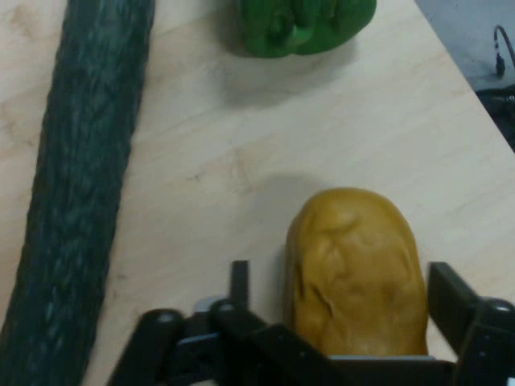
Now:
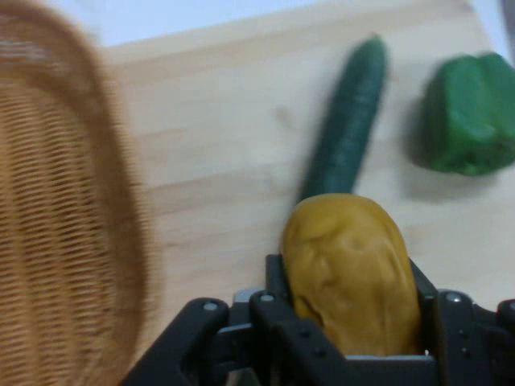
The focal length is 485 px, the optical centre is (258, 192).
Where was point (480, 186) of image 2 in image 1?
[332, 66]
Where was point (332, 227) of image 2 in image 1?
moved
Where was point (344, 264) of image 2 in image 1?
moved
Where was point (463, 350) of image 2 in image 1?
on the gripper
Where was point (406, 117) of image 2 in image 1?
out of view
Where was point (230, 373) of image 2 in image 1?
moved
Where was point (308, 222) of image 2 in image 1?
moved
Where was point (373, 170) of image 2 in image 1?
[171, 76]
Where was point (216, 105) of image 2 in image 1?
out of view
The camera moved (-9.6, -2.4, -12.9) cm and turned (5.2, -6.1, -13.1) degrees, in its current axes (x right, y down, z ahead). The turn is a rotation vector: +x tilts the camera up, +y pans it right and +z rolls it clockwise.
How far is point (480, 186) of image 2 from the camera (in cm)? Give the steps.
Match in image 1: (332, 66)
Lens distortion: small
Corrected for the turn = (332, 66) rotated by (-5.2, 6.1, 13.1) degrees = (406, 135)
Parallax in x = 406 − 480 = -74 px
Pixels from centre = 406 − 258 = 148 px
Depth = (focal length × move right − pixels from centre × move ahead) / parallax = (485 × (-9.6) − 148 × (-12.9)) / (-74) = (-4656 − (-1909.2)) / (-74) = -2746.8 / (-74) = 37.1 cm
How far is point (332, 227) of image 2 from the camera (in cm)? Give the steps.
Match in image 1: it moved, so can't triangulate
Depth by eye ≈ 15.3 cm
